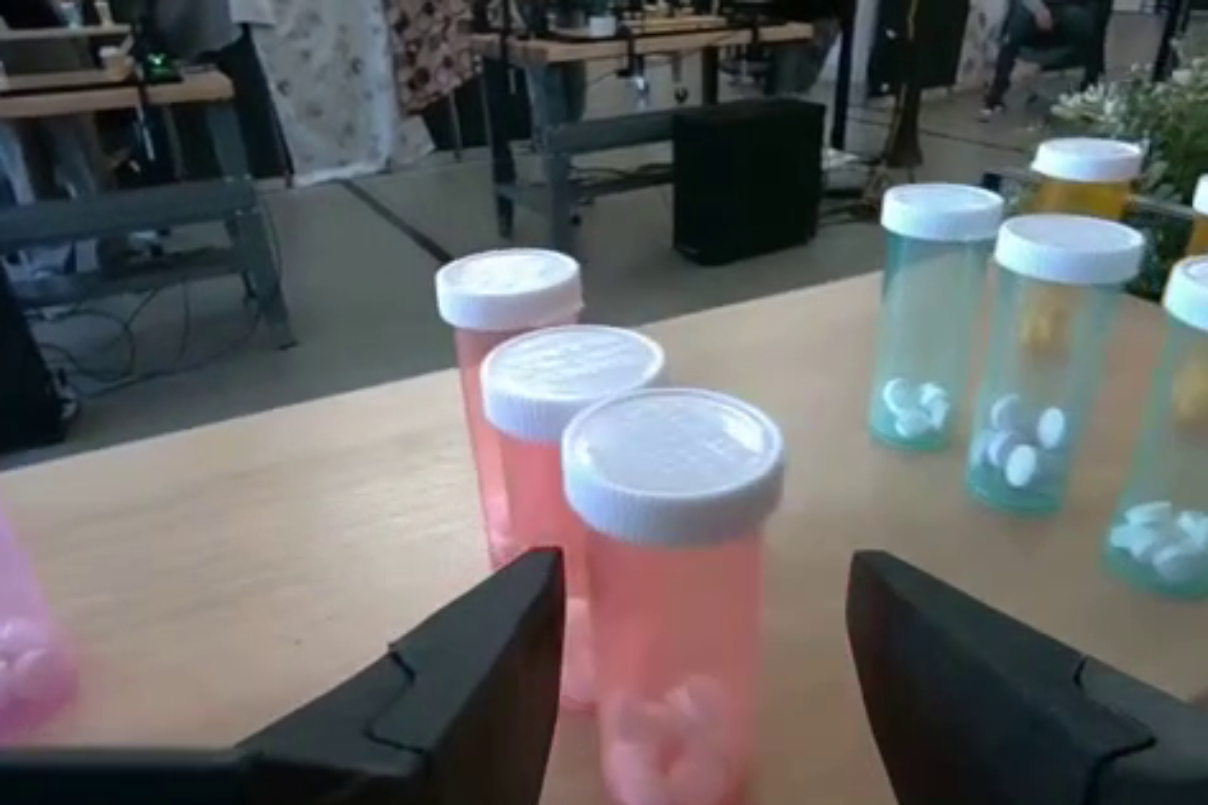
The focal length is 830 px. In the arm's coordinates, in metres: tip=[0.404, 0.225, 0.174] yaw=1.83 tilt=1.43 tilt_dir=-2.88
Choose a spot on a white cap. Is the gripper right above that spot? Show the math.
White cap: pixel (672, 451)
Where the gripper would land: (722, 590)
Error right in the picture ≈ -0.006 m
Error up in the picture ≈ -0.002 m
Picture right, in the arm's axes = (cos(yaw), sin(yaw)) = (cos(1.83), sin(1.83)) = (-0.256, 0.967)
Picture up, in the arm's axes = (-sin(yaw), cos(yaw)) = (-0.967, -0.256)
Move = error right * picture right + error up * picture up = -0.006 * (-0.256, 0.967) + (-0.002) * (-0.967, -0.256) = (0.003, -0.005) m
New position = tip + move = (0.404, 0.225) + (0.003, -0.005) = (0.407, 0.220) m
Distance to move = sqrt(0.003^2 + (-0.005)^2) = 0.006 m
Lined up (within 0.02 m)? 0.006 < 0.02, so yes
